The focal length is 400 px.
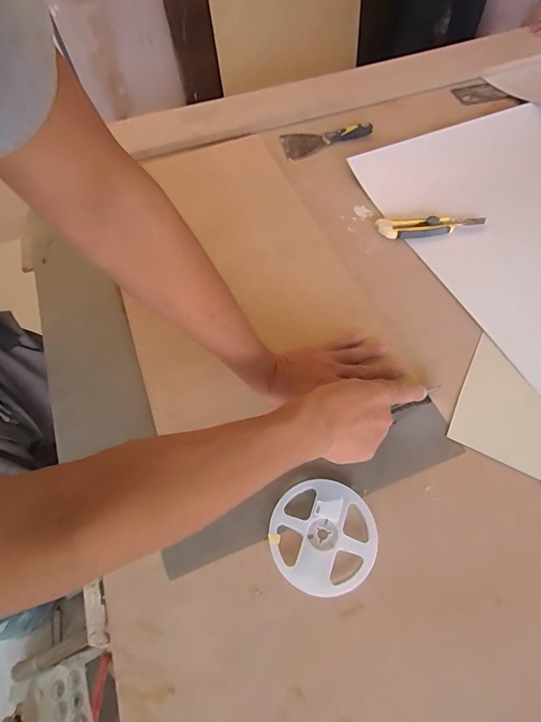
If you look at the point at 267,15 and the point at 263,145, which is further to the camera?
the point at 267,15

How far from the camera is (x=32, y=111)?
0.793 ft

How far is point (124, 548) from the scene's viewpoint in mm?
268

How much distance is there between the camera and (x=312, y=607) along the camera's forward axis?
43.9 cm

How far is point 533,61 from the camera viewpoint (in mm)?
988

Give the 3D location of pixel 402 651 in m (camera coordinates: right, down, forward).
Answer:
(0.138, 0.304, 0.416)

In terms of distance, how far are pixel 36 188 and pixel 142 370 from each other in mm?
322

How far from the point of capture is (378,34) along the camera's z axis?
1.69 meters

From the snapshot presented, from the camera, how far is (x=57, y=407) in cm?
59.2

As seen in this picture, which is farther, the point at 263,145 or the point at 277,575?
the point at 263,145

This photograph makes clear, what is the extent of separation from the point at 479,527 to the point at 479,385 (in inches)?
7.69

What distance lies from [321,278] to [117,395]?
368 mm

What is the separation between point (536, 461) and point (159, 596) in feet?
1.61

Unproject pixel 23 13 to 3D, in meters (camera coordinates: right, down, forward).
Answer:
(-0.149, -0.209, 0.240)

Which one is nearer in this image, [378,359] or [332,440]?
[332,440]

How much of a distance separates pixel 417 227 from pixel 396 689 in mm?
655

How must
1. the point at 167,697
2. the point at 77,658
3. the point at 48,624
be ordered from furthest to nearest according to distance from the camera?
the point at 48,624
the point at 77,658
the point at 167,697

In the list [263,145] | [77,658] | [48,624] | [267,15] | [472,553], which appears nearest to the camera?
[472,553]

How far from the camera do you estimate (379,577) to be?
45.5cm

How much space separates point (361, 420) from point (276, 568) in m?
0.20

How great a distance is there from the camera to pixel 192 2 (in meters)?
1.62

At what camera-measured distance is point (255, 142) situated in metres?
0.87

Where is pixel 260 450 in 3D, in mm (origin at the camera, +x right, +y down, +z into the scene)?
(-9, 80, 357)
